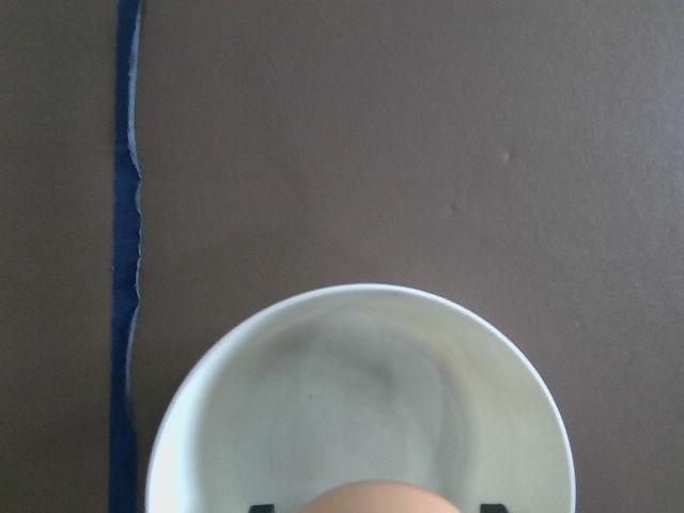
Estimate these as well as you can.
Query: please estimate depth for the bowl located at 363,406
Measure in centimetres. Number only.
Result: 17.9
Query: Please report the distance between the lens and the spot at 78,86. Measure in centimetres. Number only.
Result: 18.0
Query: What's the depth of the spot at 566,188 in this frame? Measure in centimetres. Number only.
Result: 19.3
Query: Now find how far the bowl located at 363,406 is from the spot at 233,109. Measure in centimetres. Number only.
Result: 11.9
